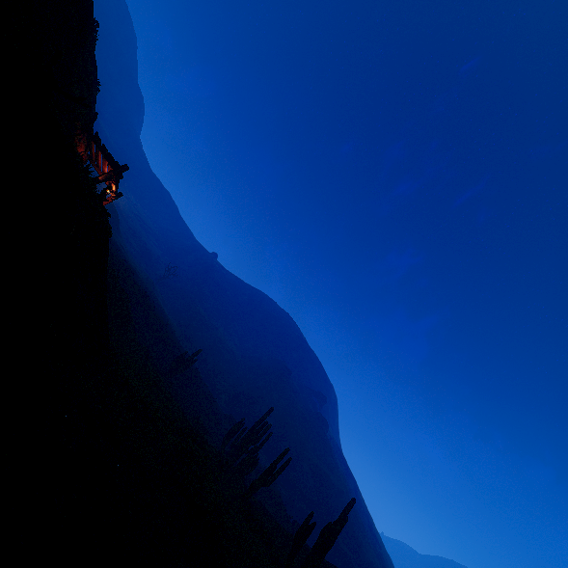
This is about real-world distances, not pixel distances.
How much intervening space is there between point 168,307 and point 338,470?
48.4 metres

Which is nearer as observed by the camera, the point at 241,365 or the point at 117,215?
the point at 117,215

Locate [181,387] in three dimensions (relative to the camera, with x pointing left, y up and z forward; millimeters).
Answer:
(11594, -11713, 34941)

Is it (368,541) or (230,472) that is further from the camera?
(368,541)

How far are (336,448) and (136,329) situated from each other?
214ft

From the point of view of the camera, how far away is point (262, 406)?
59.6 m

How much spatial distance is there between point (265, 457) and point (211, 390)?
1384cm

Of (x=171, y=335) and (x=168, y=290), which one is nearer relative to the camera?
(x=171, y=335)

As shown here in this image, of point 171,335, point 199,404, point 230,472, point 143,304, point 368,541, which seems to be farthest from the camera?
point 368,541

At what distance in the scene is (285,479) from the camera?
48.8 metres

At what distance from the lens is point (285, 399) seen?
66.7m

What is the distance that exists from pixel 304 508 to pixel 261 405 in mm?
18447

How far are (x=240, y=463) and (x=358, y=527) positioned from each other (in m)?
48.1

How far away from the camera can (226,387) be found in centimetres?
5815

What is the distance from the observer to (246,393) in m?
60.3

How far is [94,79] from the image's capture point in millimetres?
16083

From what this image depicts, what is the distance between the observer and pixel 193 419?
86.0ft

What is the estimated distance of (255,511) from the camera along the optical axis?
57.0 feet

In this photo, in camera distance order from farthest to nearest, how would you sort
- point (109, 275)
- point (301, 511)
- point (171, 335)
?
point (301, 511)
point (171, 335)
point (109, 275)

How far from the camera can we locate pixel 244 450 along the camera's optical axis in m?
23.2

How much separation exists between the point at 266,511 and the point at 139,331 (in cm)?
1999

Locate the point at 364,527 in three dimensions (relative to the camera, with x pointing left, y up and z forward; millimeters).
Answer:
(-15262, -46643, 60280)

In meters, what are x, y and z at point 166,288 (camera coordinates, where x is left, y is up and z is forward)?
(27.87, -1.19, 72.46)
